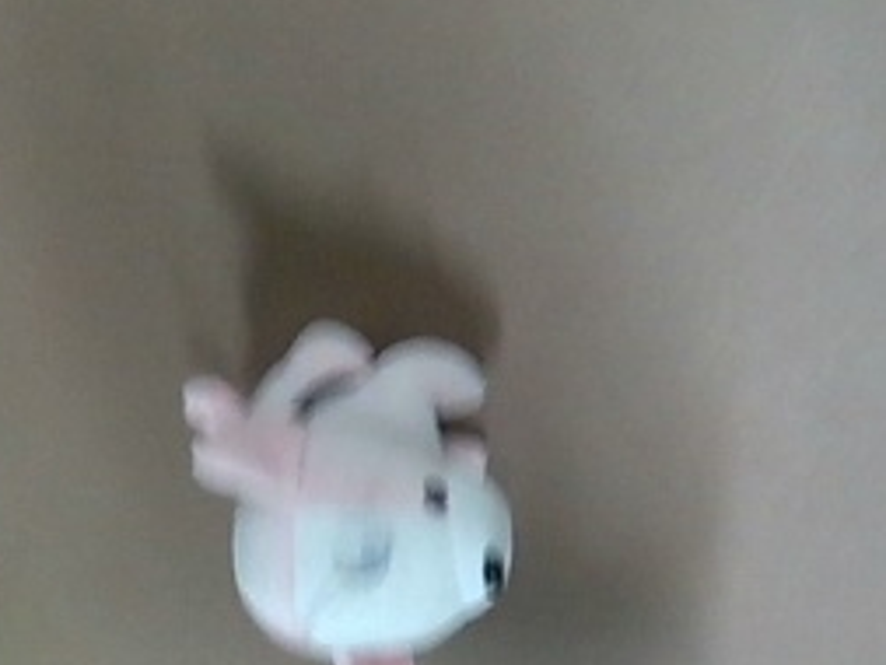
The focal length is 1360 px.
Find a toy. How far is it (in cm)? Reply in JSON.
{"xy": [372, 512], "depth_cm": 58.3}
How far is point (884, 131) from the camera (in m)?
0.547
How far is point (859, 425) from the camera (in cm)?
63.2
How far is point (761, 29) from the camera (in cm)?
52.9
